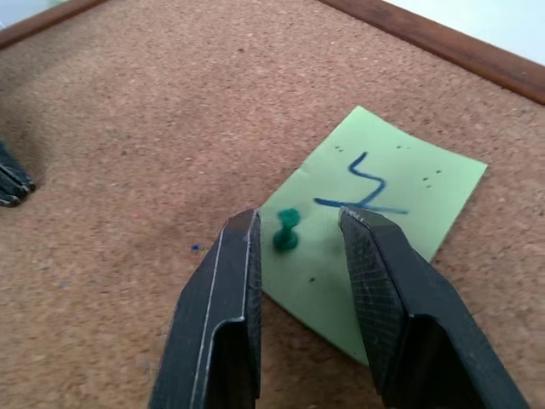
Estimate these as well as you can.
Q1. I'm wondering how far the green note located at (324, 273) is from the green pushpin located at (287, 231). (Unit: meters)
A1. The green pushpin located at (287, 231) and the green note located at (324, 273) sit about 0.017m from each other.

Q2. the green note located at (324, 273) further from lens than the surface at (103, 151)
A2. no

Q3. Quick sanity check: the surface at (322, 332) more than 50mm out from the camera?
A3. yes

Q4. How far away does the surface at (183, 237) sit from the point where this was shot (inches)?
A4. The camera sees the surface at (183, 237) at a depth of 4.3in.

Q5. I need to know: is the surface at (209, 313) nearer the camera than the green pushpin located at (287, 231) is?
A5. yes

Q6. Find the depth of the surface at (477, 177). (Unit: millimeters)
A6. From where the picture was taken, the surface at (477, 177) is about 109mm away.

